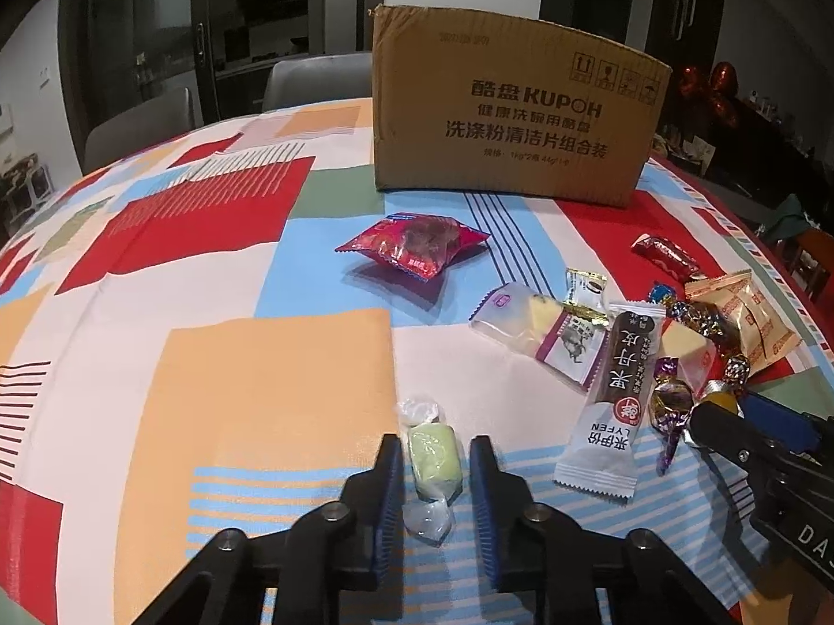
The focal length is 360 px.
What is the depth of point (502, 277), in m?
0.198
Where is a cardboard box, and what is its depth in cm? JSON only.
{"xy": [483, 100], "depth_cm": 20.0}
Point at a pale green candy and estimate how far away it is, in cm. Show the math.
Position in the image: (431, 441)
Endpoints: (412, 465), (458, 456)
Size in pixels = √((458 - 412)² + (465 - 456)²) = 47 px
Physical size ≈ 1.6 cm
Depth = focal length × physical size / size in pixels = 360 × 1.6 / 47 = 12.3 cm
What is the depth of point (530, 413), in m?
0.142
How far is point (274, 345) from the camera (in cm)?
15.6
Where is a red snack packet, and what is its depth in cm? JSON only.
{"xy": [415, 244], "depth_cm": 17.3}
